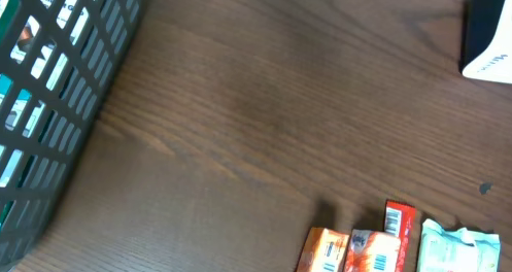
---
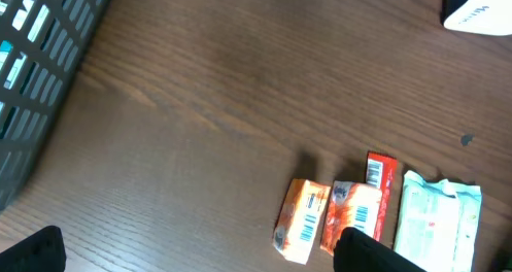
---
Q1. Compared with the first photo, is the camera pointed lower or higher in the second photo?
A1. Lower

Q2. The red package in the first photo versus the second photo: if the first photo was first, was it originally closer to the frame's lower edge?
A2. Yes

